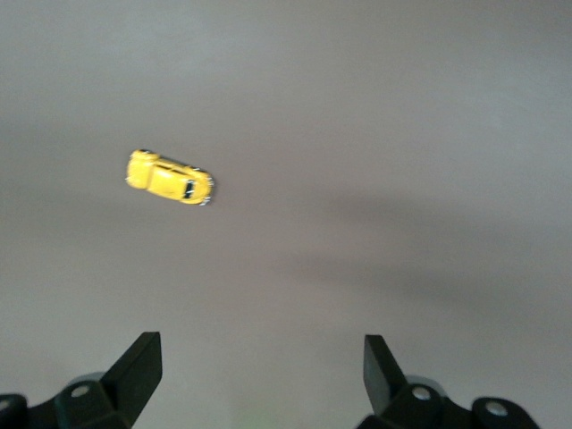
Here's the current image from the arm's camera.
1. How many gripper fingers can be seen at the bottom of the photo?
Two fingers
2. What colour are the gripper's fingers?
The gripper's fingers are black.
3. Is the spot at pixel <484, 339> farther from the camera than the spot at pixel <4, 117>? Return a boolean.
true
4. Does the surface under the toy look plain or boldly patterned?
The surface looks plain and grey, with only soft, blurry shading.
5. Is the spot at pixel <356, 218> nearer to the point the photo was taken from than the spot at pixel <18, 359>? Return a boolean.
true
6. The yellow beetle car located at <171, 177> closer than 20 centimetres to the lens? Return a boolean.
false
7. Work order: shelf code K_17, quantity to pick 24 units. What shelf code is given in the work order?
The shelf code is K_17.
